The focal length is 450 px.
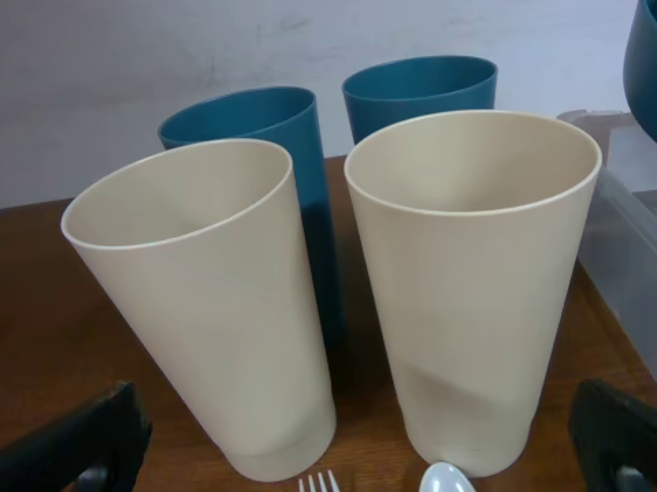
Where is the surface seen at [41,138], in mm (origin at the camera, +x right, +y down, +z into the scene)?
(-364, -137, 593)

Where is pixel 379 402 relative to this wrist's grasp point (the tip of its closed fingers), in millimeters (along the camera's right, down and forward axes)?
(25, 63, 177)

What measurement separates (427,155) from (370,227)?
6.5 centimetres

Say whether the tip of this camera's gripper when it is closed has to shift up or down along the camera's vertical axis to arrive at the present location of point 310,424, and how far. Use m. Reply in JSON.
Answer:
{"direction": "down", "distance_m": 0.058}

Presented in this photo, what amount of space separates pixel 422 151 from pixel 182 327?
123mm

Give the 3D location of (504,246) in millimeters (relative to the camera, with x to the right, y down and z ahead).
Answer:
(53, 0, 130)

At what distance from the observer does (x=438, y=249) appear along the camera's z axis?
13.6 cm

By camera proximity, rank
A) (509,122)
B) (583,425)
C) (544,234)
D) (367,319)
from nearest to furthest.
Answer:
1. (583,425)
2. (544,234)
3. (509,122)
4. (367,319)

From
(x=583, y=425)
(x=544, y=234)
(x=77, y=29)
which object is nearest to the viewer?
(x=583, y=425)

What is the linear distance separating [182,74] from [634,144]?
18.67 inches

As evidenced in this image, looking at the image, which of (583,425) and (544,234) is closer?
(583,425)

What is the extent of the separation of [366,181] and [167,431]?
214mm

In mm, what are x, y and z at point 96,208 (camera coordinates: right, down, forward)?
(-95, -15, 189)

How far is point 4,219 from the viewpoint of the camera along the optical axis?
62.8cm

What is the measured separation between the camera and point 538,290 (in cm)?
14.5

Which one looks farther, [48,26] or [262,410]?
[48,26]

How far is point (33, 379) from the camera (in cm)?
35.4

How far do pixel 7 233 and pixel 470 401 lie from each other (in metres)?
0.621

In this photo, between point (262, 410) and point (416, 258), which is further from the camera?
point (262, 410)

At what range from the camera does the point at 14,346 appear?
1.290 ft

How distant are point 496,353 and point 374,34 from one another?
0.427 meters

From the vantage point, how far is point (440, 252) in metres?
0.137

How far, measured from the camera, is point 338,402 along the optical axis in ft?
0.915

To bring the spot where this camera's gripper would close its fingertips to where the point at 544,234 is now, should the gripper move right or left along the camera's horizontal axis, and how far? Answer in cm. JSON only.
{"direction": "right", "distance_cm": 5.9}

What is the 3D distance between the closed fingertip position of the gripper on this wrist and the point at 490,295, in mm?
70

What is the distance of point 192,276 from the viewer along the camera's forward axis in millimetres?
151

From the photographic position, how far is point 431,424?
20.6cm
